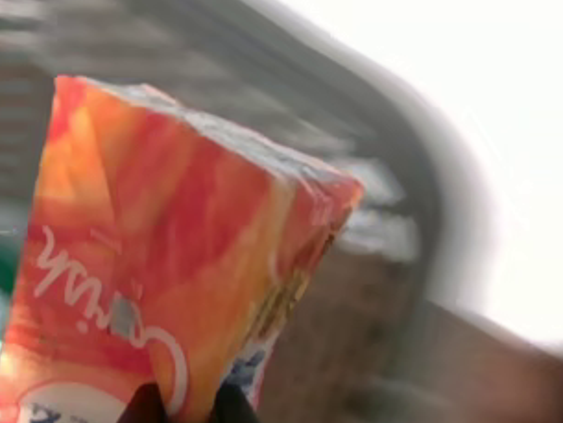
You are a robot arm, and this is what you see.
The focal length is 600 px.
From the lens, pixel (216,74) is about 318 mm away.
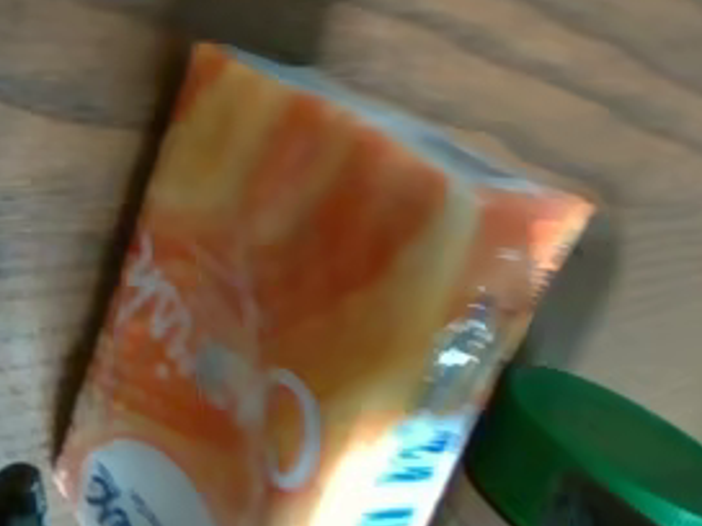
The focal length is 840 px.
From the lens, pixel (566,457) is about 187 mm away.
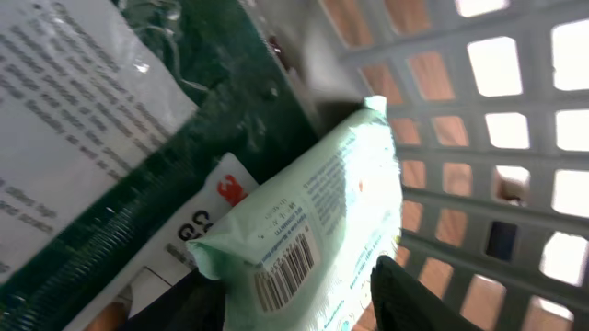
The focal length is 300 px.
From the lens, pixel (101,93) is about 81 mm away.
